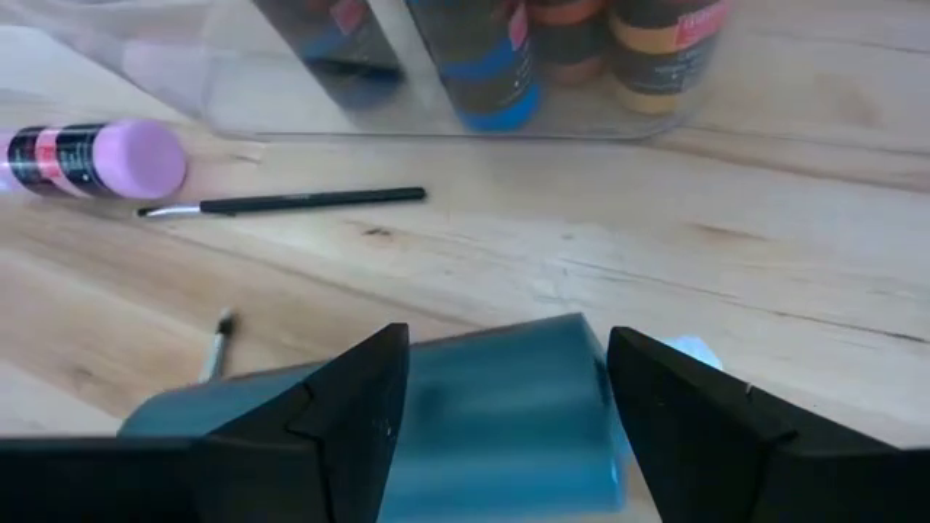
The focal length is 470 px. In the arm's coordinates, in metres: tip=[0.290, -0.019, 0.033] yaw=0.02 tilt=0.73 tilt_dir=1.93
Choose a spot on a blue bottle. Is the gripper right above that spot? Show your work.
Blue bottle: at (480, 400)
Spot straight below the gripper: (515, 346)
Offset right in the image ≈ -0.007 m
Offset up in the image ≈ -0.013 m
Image right, in the arm's axes = (cos(yaw), sin(yaw)) = (cos(0.02), sin(0.02)) = (1.000, 0.020)
Image up, in the arm's axes = (-sin(yaw), cos(yaw)) = (-0.020, 1.000)
Move = offset right · image right + offset up · image up = -0.007 · (1.000, 0.020) + (-0.013) · (-0.020, 1.000) = (-0.007, -0.013) m
Goal = tip + move = (0.290, -0.019) + (-0.007, -0.013) = (0.283, -0.032) m
Length of the move = √((-0.007)² + (-0.013)²) = 0.015 m
Lined up (within 0.02 m)? 0.015 < 0.02, so yes
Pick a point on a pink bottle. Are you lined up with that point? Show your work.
Pink bottle: at (99, 157)
Spot straight below the gripper: (515, 346)
Offset right in the image ≈ -0.172 m
Offset up in the image ≈ 0.084 m
Image right, in the arm's axes = (cos(yaw), sin(yaw)) = (cos(0.02), sin(0.02)) = (1.000, 0.020)
Image up, in the arm's axes = (-sin(yaw), cos(yaw)) = (-0.020, 1.000)
Move = offset right · image right + offset up · image up = -0.172 · (1.000, 0.020) + 0.084 · (-0.020, 1.000) = (-0.174, 0.081) m
Goal = tip + move = (0.290, -0.019) + (-0.174, 0.081) = (0.116, 0.062) m
Length of the move = √((-0.174)² + 0.081²) = 0.192 m
Lined up (within 0.02 m)? 0.192 ≥ 0.02, so no
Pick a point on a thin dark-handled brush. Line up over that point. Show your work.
Thin dark-handled brush: at (284, 202)
Spot straight below the gripper: (515, 346)
Offset right in the image ≈ -0.106 m
Offset up in the image ≈ 0.070 m
Image right, in the arm's axes = (cos(yaw), sin(yaw)) = (cos(0.02), sin(0.02)) = (1.000, 0.020)
Image up, in the arm's axes = (-sin(yaw), cos(yaw)) = (-0.020, 1.000)
Move = offset right · image right + offset up · image up = -0.106 · (1.000, 0.020) + 0.070 · (-0.020, 1.000) = (-0.107, 0.068) m
Goal = tip + move = (0.290, -0.019) + (-0.107, 0.068) = (0.183, 0.049) m
Length of the move = √((-0.107)² + 0.068²) = 0.127 m
Lined up to begin with (within 0.02 m)? 0.127 ≥ 0.02, so no
